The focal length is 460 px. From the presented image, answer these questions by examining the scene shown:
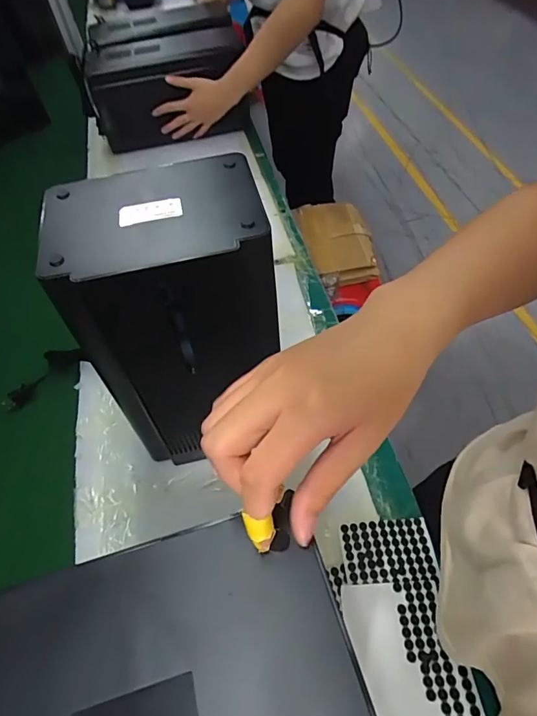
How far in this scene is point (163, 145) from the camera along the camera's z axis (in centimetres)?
112.7

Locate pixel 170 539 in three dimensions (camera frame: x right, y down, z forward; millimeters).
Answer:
(-49, 91, 234)

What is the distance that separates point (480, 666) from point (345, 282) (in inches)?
33.92

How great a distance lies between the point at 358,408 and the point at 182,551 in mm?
112

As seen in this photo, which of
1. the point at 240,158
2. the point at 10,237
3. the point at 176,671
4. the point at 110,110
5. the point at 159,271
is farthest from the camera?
the point at 10,237

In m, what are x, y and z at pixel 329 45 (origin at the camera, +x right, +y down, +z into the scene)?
(0.147, -0.749, 1.093)

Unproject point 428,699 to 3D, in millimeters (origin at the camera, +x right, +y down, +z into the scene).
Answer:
(158, 337, 464)

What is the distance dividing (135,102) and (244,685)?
1.158 m

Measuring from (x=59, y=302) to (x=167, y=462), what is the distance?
31.6cm

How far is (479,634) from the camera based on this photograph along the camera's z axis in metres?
0.390

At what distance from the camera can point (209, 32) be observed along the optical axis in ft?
3.409

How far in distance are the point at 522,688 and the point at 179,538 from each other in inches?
12.73

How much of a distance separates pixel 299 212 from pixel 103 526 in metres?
0.970

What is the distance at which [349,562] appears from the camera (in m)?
0.545

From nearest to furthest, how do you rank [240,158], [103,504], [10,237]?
[240,158] → [103,504] → [10,237]

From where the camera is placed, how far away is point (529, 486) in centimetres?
36.2

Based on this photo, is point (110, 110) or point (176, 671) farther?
point (110, 110)

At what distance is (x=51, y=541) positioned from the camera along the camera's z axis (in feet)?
2.118

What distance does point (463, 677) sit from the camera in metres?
0.474

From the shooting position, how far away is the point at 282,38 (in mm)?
1007

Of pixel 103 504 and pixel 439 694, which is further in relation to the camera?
pixel 103 504

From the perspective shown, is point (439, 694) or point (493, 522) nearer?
point (493, 522)

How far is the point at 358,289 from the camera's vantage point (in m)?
1.176
